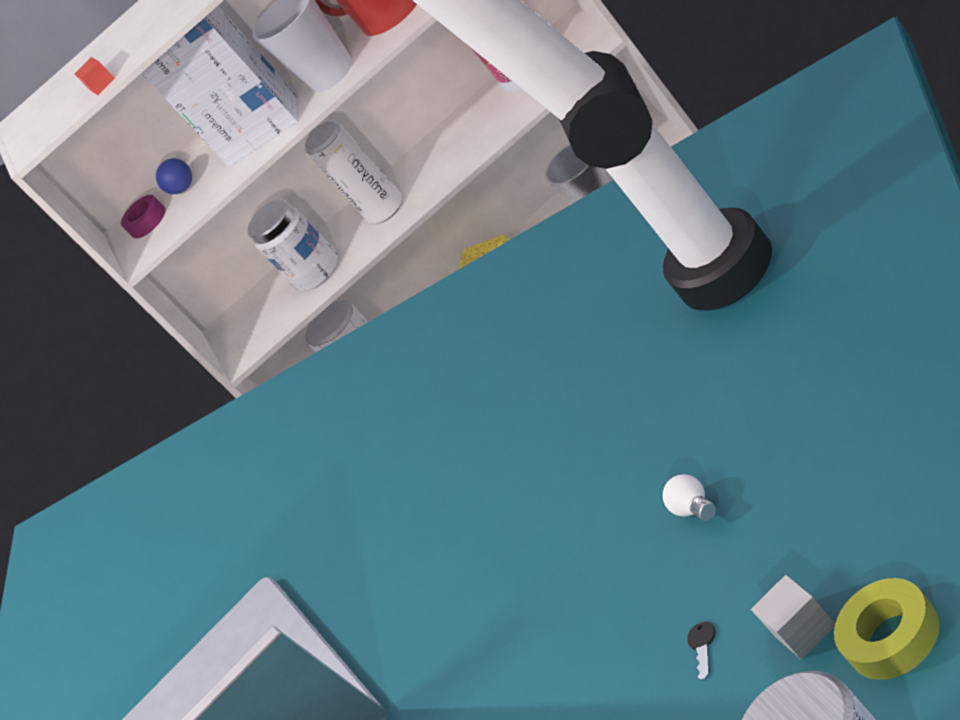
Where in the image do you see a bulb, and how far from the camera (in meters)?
(687,498), 1.511 meters

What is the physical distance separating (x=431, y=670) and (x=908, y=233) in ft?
1.552

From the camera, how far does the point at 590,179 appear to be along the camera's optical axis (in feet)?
8.764

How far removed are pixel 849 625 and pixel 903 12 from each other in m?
1.777

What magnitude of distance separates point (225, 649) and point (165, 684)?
62 mm

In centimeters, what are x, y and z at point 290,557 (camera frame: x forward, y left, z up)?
(179.0, 15.6, -16.2)

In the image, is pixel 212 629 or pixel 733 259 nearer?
pixel 733 259

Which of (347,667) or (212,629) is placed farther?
(212,629)

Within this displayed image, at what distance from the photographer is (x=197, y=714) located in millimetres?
1379

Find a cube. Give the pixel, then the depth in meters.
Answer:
[793,616], 1.367 meters

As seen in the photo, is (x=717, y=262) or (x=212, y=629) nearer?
(x=717, y=262)

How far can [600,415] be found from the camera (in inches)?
65.70

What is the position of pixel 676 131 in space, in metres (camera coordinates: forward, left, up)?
(2.742, -0.247, 0.288)

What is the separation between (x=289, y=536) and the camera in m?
1.811

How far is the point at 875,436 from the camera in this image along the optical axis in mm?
1475

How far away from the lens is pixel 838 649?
134.3 cm

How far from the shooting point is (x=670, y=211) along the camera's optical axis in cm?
162.1

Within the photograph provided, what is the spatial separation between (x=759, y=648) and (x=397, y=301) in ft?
4.747

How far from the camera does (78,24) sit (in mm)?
4460
